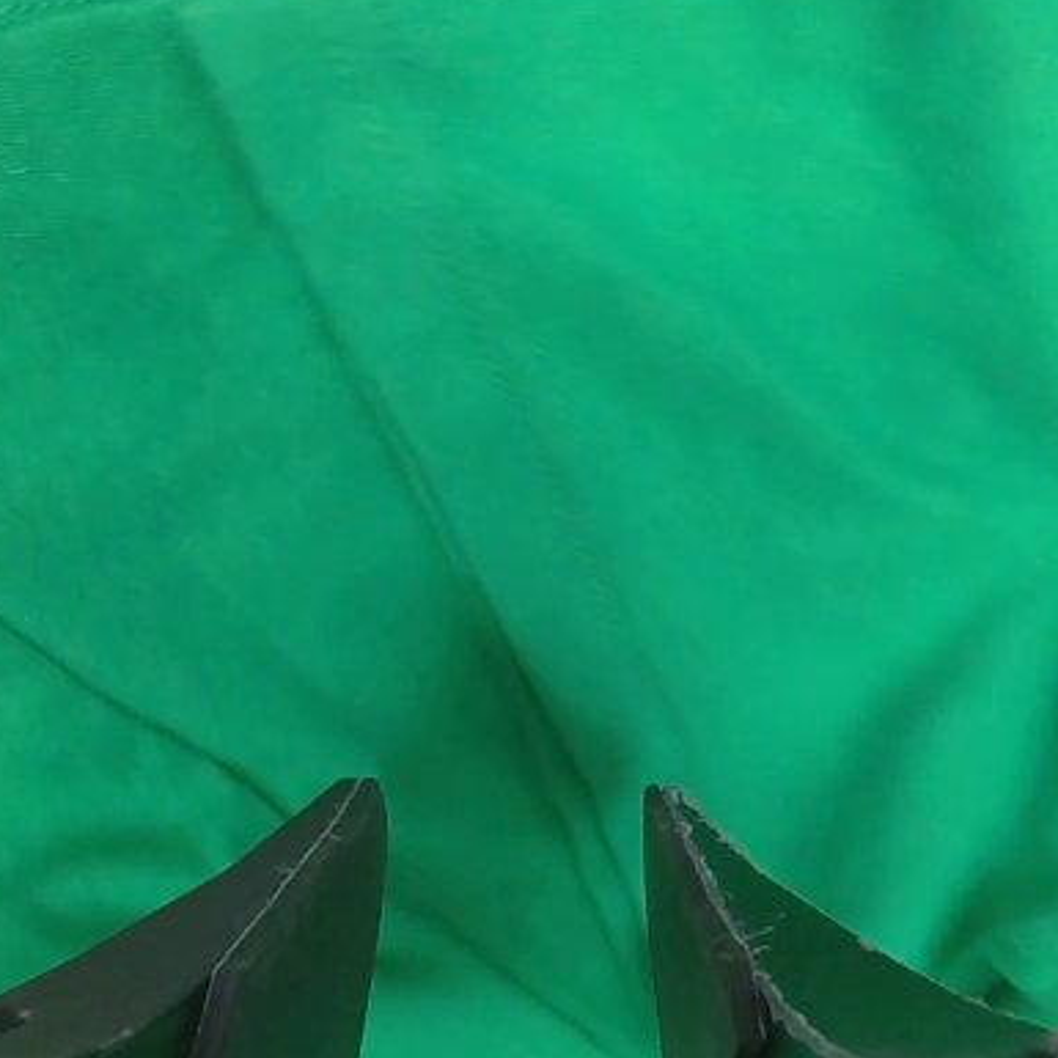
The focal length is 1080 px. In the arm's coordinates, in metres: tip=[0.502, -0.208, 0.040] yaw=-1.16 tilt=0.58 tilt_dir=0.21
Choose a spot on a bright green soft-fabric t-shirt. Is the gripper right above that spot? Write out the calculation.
Bright green soft-fabric t-shirt: at (842, 399)
Going straight down, the gripper lands at: (503, 773)
Offset right in the picture ≈ 0.048 m
Offset up in the picture ≈ 0.054 m
Picture right, in the arm's axes = (cos(yaw), sin(yaw)) = (cos(-1.16), sin(-1.16)) = (0.399, -0.917)
Picture up, in the arm's axes = (-sin(yaw), cos(yaw)) = (0.917, 0.399)
Move = offset right * picture right + offset up * picture up = 0.048 * (0.399, -0.917) + 0.054 * (0.917, 0.399) = (0.069, -0.022) m
Goal = tip + move = (0.502, -0.208) + (0.069, -0.022) = (0.571, -0.230) m
Distance to move = sqrt(0.069^2 + (-0.022)^2) = 0.072 m
Lined up (within 0.02 m)? 0.072 >= 0.02, so no
